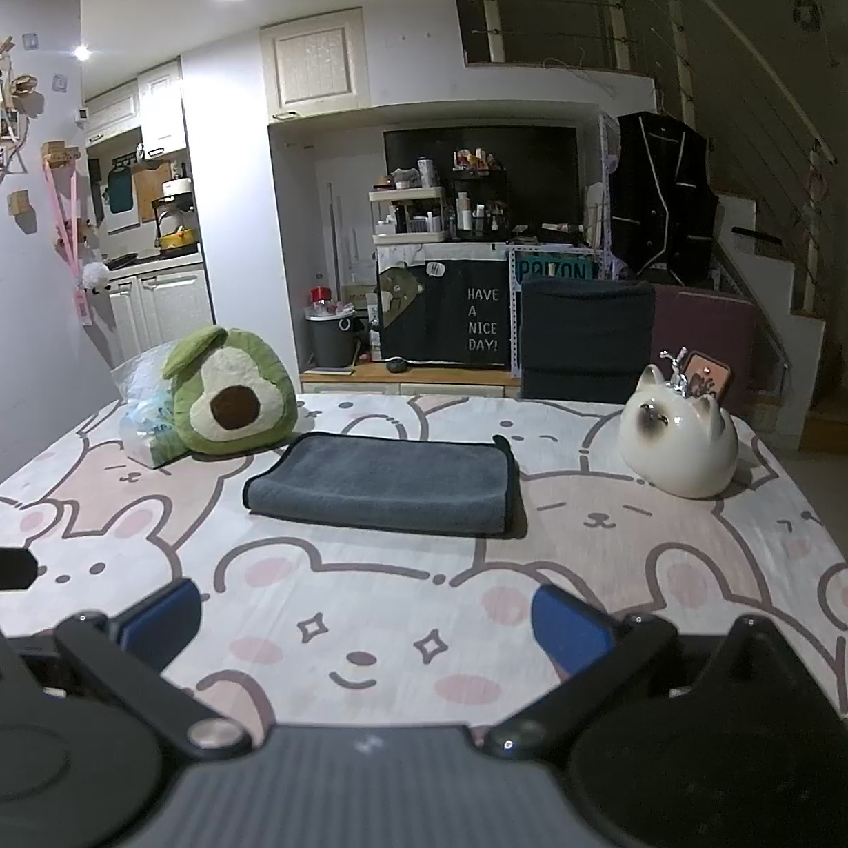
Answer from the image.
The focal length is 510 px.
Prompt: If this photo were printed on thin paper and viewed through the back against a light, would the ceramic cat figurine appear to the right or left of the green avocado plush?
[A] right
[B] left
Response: [B]

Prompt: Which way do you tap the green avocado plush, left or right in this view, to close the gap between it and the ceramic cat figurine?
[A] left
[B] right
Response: [B]

